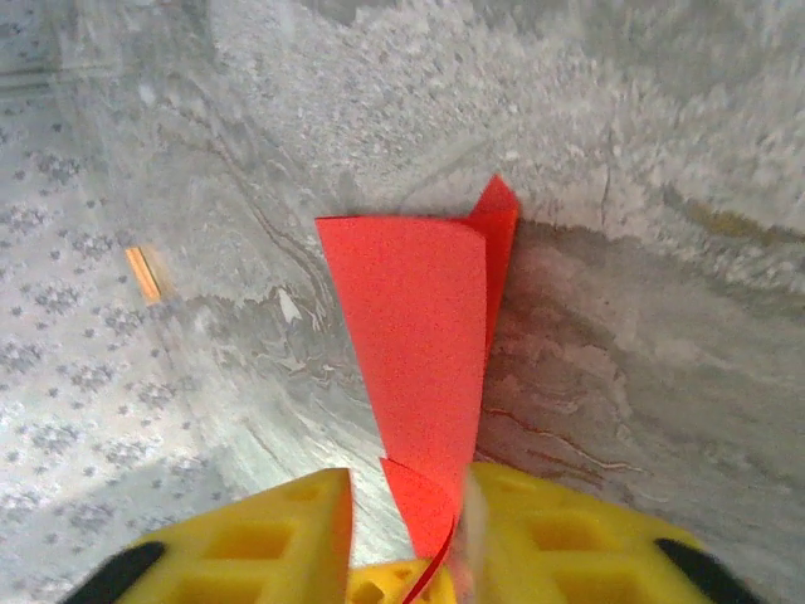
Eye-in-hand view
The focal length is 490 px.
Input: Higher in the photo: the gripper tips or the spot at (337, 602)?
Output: In the photo, the gripper tips appear higher than the spot at (337, 602).
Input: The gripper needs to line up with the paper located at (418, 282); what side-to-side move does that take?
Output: The left/right displacement of the paper located at (418, 282) relative to the tool tip is 3 mm to the right.
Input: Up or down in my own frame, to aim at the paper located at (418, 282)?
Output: Pointing the TCP at the paper located at (418, 282) means moving it in the image up.
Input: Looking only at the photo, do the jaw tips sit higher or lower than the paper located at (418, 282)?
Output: The jaw tips are lower in the photo.
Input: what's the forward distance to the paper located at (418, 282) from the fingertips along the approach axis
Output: Looking down the gripper's axis, the fingertips are behind the paper located at (418, 282) by 57 mm.
